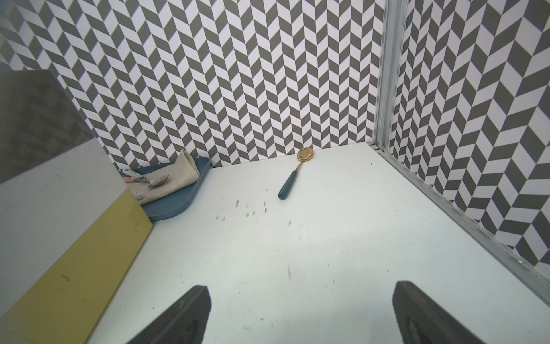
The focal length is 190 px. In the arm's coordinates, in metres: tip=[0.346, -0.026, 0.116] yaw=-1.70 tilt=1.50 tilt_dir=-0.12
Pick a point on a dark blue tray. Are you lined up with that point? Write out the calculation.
Dark blue tray: at (161, 209)
Spot straight below the gripper: below the picture
Error right in the picture ≈ -0.249 m
Error up in the picture ≈ 0.219 m
Picture right, in the arm's axes = (cos(yaw), sin(yaw)) = (cos(-1.70), sin(-1.70)) = (-0.129, -0.992)
Picture up, in the arm's axes = (-sin(yaw), cos(yaw)) = (0.992, -0.129)
Move = error right × picture right + error up × picture up = -0.249 × (-0.129, -0.992) + 0.219 × (0.992, -0.129) = (0.249, 0.219) m
New position = tip + move = (0.346, -0.026) + (0.249, 0.219) = (0.595, 0.193) m
Distance to move = √(0.249² + 0.219²) = 0.332 m
Lined up (within 0.02 m)? 0.332 ≥ 0.02, so no
